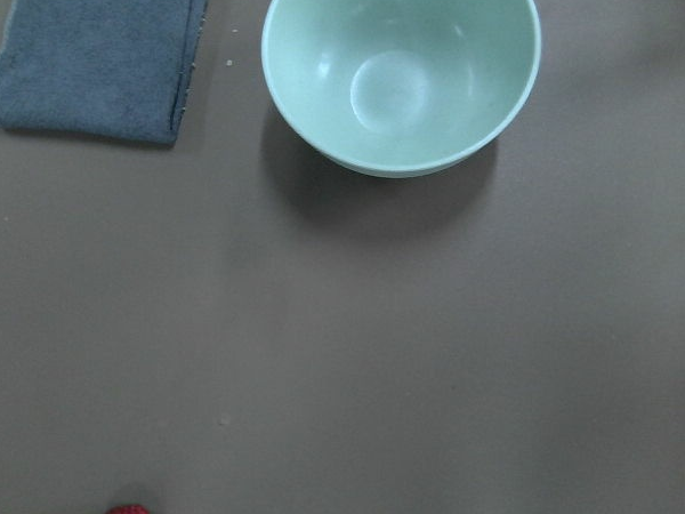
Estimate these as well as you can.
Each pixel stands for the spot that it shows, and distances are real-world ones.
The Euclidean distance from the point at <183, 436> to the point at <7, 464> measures 10.2 cm.
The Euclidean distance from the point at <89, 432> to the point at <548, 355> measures 25.3 cm.
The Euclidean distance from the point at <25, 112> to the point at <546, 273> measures 31.6 cm.
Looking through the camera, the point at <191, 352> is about 29.5 cm away.
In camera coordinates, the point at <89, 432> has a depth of 29.2 cm.
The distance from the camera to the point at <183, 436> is 28.7 cm.
